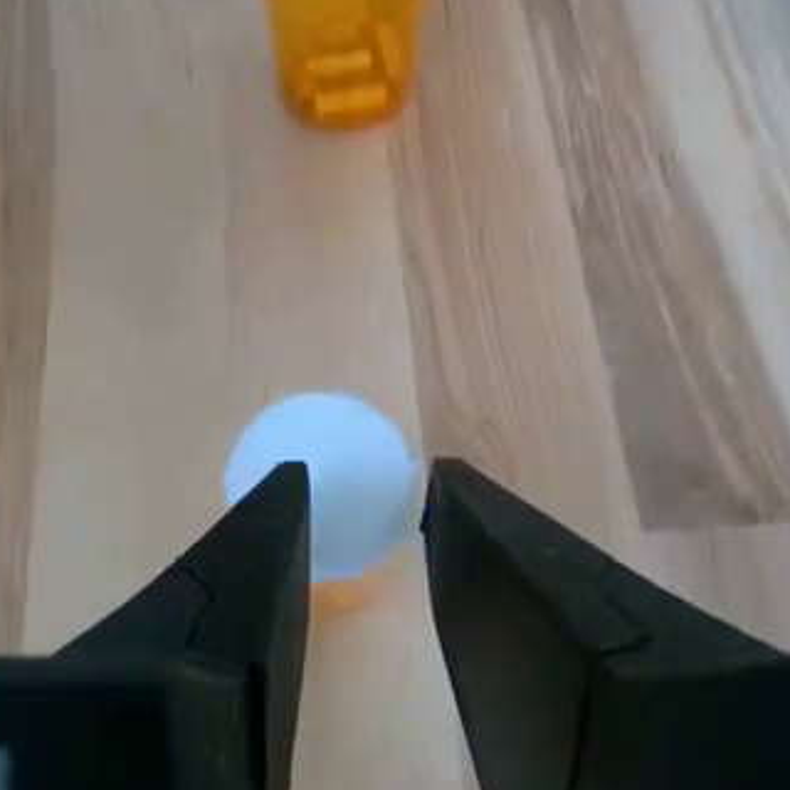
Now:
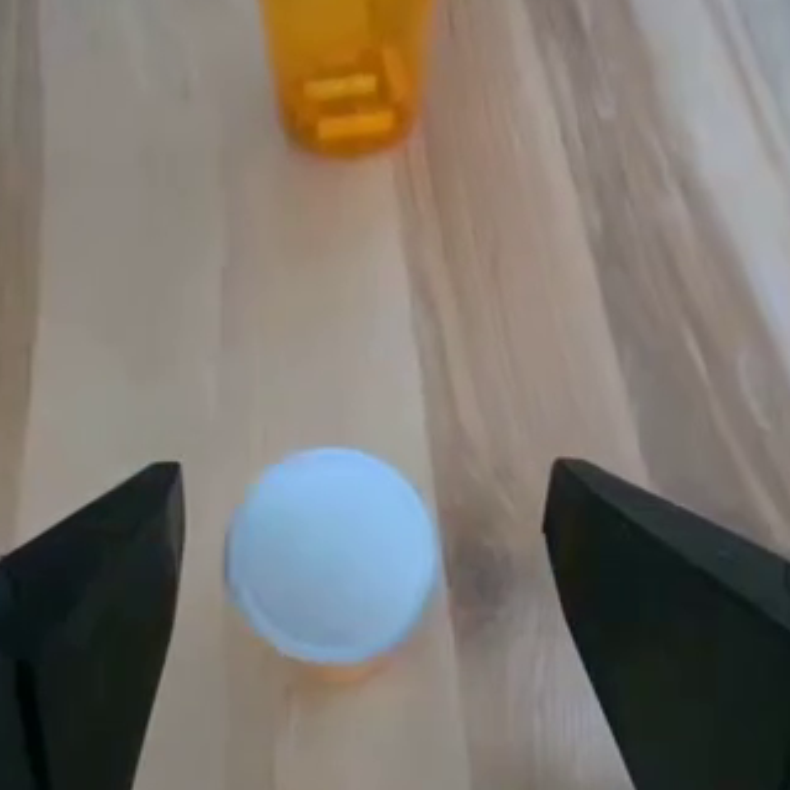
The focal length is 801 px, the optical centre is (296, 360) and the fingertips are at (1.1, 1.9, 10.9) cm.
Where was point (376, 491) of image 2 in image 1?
[362, 431]
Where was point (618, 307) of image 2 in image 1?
[597, 275]
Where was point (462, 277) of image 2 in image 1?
[451, 244]
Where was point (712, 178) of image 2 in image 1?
[689, 155]
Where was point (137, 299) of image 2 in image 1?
[144, 264]
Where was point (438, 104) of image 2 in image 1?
[431, 80]
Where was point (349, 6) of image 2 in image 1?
out of view
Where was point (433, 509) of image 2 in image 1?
[419, 454]
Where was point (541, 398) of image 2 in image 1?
[522, 358]
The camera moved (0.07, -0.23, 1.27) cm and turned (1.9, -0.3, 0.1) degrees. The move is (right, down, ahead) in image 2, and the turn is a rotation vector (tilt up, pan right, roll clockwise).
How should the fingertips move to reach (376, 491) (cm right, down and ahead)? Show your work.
Match in image 1: (362, 431)
Lens distortion: small
Without the rotation = (362, 431) rotated by (-1.9, 0.3, -0.1) degrees = (367, 458)
Parallax in y = 458 - 491 = -33 px
Pixels from centre = 458 - 360 = 98 px
Depth = (focal length * move down - pixels from centre * move ahead) / parallax = (801 * (-0.23) - 98 * 1.27) / (-33) = (-184.23 - 124.46) / (-33) = -308.69 / (-33) = 9.4 cm
Right of the camera = (x - centre x) * depth / focal length = (376 - 296) * 9.4 / 801 = 0.9 cm
Down from the camera = (y - centre y) * depth / focal length = (491 - 360) * 9.4 / 801 = 1.5 cm
From the fingertips = (right, down, depth) - fingertips = (0.9, 1.5, 9.4) - (1.1, 1.9, 10.9) = (-0.2, -0.4, -1.5) cm
If I closed now, would that point be between the fingertips? yes
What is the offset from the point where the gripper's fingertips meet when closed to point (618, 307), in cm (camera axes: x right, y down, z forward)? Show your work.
Match in image 1: (597, 275)
Lens distortion: small, but the shift is too small to rely on once the turn is undone
Depth ≈ 18.0 cm
Right of the camera = (x - centre x) * depth / focal length = (618 - 296) * 18.0 / 801 = 7.2 cm
Down from the camera = (y - centre y) * depth / focal length = (307 - 360) * 18.0 / 801 = -1.2 cm
From the fingertips = (right, down, depth) - fingertips = (7.2, -1.2, 18.0) - (1.1, 1.9, 10.9) = (6.1, -3.1, 7.1) cm
If I closed now, would that point be between the fingertips? no
